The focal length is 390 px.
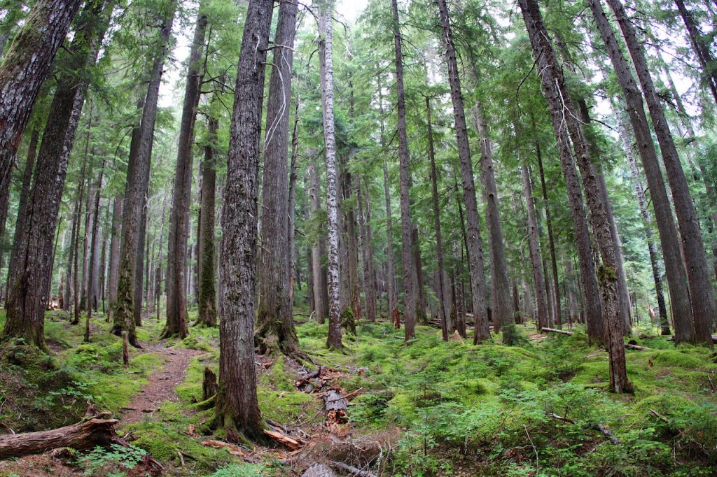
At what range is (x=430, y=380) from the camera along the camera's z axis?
24.0 ft

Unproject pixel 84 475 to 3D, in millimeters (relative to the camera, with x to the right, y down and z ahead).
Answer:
(-2476, 2148, 3559)

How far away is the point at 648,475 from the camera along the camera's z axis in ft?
11.8

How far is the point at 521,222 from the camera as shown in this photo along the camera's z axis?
23.3 metres

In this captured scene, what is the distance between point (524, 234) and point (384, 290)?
21.7 metres

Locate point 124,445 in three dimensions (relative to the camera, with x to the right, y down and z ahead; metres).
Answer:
(-2.55, 2.25, 4.28)

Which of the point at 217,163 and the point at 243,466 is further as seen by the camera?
the point at 217,163

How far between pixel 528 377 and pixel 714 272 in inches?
1004

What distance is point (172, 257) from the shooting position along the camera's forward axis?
44.4 feet

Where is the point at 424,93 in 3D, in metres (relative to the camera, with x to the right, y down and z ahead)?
(2.76, -6.07, 16.45)

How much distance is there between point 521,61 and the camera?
12.7m

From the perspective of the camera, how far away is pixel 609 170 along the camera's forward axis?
1518 cm

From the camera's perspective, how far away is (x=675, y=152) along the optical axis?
10.0 meters

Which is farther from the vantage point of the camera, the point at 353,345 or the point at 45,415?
the point at 353,345

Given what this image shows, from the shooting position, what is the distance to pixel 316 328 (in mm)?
17453

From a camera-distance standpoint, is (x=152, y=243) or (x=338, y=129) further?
(x=152, y=243)

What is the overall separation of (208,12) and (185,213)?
639 centimetres

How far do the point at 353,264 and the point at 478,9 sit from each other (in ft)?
39.1

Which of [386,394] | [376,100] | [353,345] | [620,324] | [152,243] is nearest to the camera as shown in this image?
[620,324]

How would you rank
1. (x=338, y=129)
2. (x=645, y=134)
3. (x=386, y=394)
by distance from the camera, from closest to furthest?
(x=386, y=394) → (x=645, y=134) → (x=338, y=129)

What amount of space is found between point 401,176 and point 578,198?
18.5ft

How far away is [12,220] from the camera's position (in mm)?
21953

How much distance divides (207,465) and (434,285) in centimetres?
3358
